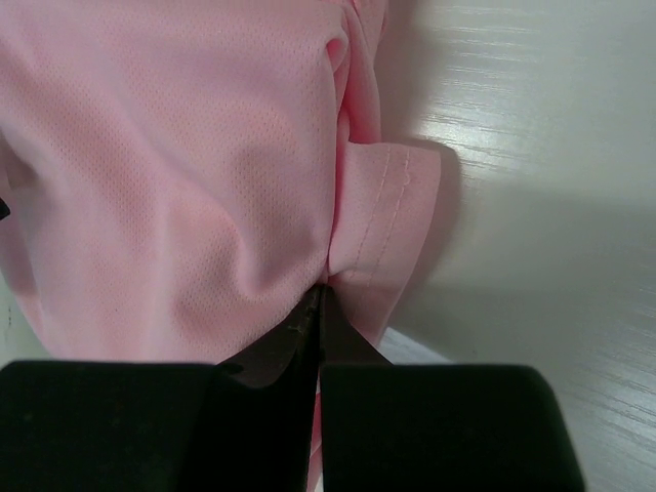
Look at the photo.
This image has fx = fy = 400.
Input: For this image, is the surface at (250,29) less than 14 centimetres away from the camera? Format: JSON
Output: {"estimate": true}
Input: Camera-to-surface at (565,291) range in centimetres? Format: JSON
Output: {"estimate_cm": 11.2}
Input: need distance the surface at (250,29) to the surface at (638,350)
Measure in centimetres. Format: JSON
Output: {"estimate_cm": 13.2}
Input: How far off is the surface at (408,92) from whoever took this picture in centimetres? Format: JSON
Output: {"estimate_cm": 11.8}
Input: Depth to the surface at (454,342), please. Measure in centimetres. Format: JSON
Output: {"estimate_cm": 13.2}
